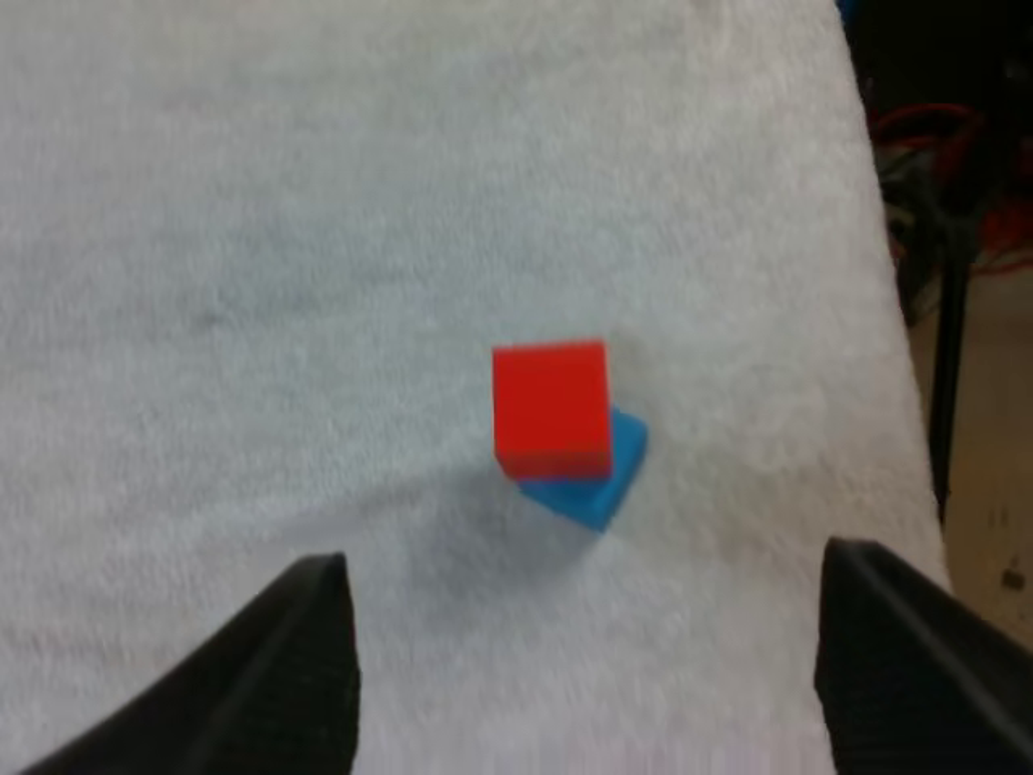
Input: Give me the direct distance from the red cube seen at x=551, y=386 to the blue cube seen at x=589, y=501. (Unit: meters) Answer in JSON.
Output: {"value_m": 0.050}
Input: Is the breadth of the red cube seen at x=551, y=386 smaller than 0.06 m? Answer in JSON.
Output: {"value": true}
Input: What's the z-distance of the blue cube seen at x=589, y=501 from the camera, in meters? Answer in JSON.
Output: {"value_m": 0.350}
